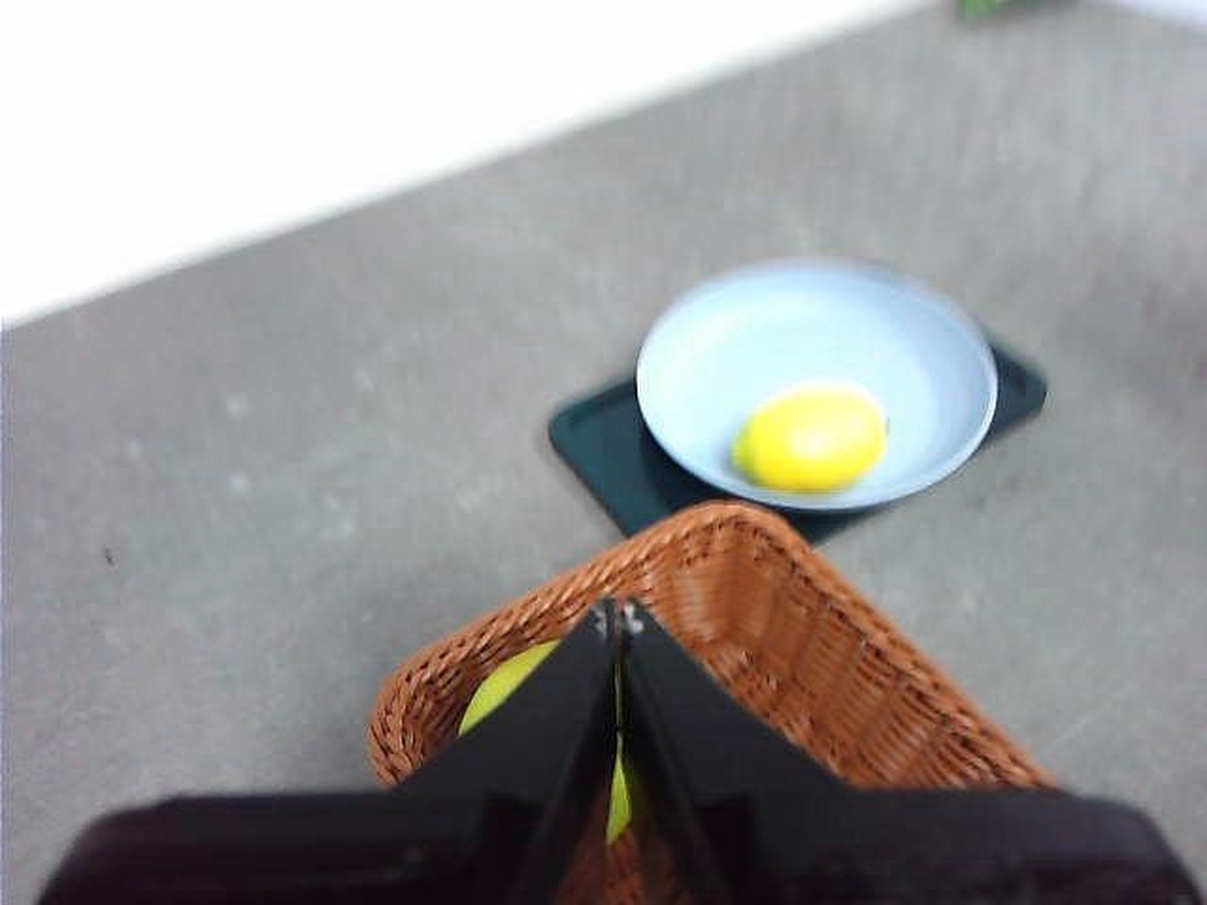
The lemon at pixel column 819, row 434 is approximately 7.8 cm in width.
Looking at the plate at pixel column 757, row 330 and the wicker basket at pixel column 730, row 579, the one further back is the plate.
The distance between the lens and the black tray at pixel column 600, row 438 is 52.2 cm.
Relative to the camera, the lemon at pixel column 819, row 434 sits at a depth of 44.8 cm.
